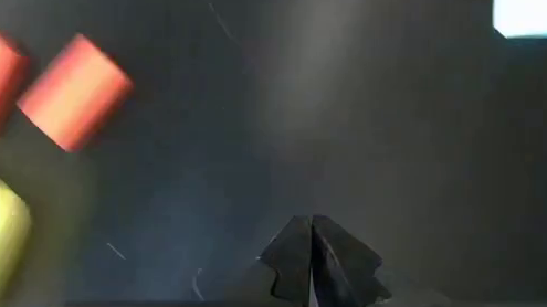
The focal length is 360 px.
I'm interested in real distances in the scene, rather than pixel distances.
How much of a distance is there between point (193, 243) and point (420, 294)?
0.200m

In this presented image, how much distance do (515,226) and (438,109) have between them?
0.100m

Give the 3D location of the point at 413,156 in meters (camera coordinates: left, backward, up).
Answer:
(-0.096, -0.244, -0.002)

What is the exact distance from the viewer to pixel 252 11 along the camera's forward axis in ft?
0.798

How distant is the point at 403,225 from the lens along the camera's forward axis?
0.243 meters

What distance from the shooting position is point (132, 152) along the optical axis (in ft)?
0.788

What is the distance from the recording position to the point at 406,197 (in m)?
0.243

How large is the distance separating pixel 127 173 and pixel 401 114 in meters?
0.189

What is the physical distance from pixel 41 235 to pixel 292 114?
0.613 ft

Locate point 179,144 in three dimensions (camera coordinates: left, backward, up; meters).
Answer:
(0.063, -0.241, 0.006)

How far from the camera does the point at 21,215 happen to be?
0.236 metres

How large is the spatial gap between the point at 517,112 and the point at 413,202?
0.097 m

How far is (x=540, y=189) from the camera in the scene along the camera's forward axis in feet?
0.804

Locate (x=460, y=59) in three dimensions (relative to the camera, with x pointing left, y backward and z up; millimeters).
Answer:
(-128, -245, 65)

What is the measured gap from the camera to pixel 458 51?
24.6 centimetres

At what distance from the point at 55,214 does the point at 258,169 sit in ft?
0.455

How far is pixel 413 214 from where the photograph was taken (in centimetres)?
24.3

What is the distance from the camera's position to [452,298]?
243mm
